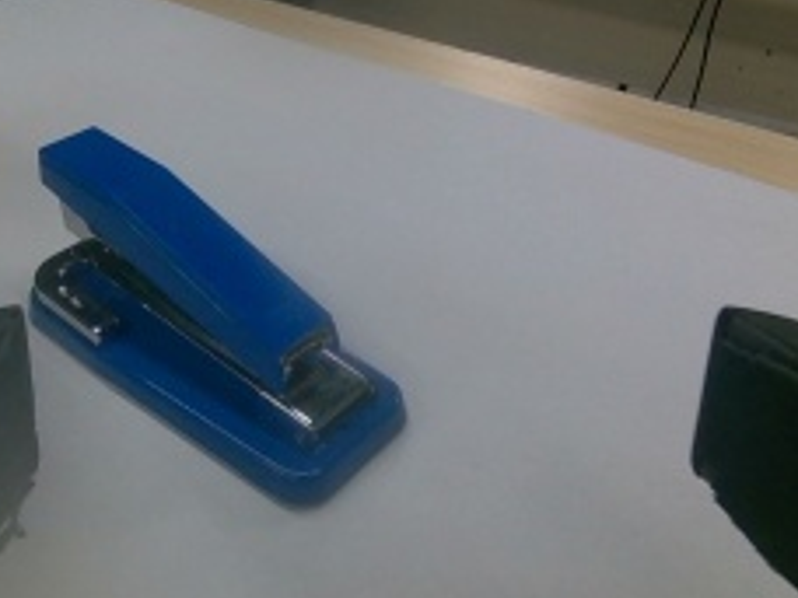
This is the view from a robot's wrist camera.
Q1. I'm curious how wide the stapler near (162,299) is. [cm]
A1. around 5.9 cm

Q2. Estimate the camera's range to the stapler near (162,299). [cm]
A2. around 23.4 cm

